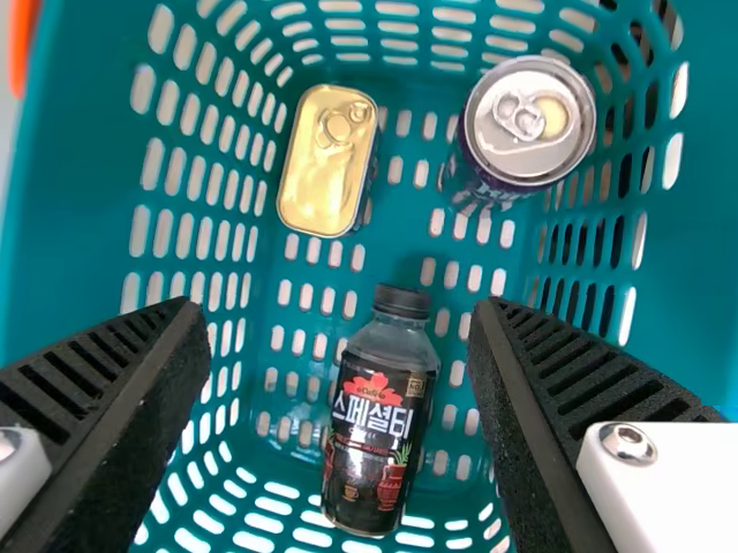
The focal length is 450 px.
| flat gold-lidded tin (x, y) | (x=328, y=161) |
| can see the round can | true |
| pixel of the dark coffee bottle | (x=384, y=421) |
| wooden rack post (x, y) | no wooden rack post in this image |
